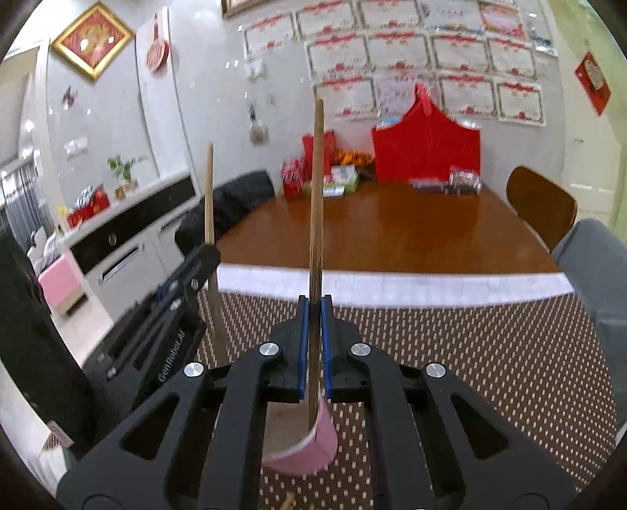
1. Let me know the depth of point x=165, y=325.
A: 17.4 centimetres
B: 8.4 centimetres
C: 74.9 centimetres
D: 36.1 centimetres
B
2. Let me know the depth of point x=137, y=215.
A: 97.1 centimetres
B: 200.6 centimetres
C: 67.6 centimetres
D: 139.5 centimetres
A
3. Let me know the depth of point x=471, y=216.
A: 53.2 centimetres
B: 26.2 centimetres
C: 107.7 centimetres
A
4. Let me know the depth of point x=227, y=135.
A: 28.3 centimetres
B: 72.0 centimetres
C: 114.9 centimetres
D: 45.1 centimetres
C
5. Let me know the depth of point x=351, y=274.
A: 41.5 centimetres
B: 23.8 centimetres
A
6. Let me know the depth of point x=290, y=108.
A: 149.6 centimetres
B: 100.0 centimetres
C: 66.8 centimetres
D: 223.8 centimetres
B
